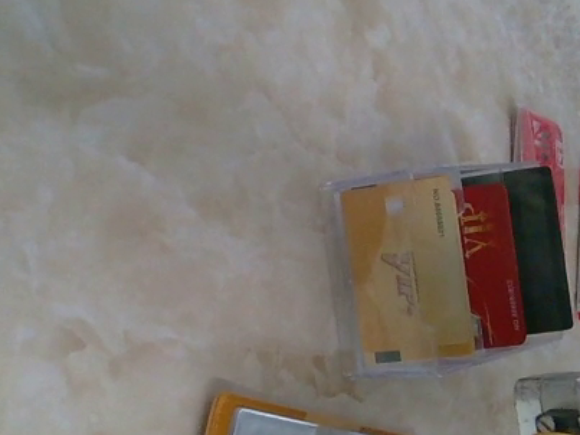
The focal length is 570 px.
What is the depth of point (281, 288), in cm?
27.9
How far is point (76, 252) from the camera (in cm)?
21.7
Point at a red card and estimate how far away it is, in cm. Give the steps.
Position in the image: (492, 277)
Endpoints: (480, 185), (502, 347)
Size in the image = √((502 − 480)² + (347 − 185)²) = 163 px
Real size ≈ 8.7 cm
Depth = focal length × real size / size in the image = 570 × 8.7 / 163 = 30.4 cm
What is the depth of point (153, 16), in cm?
24.8
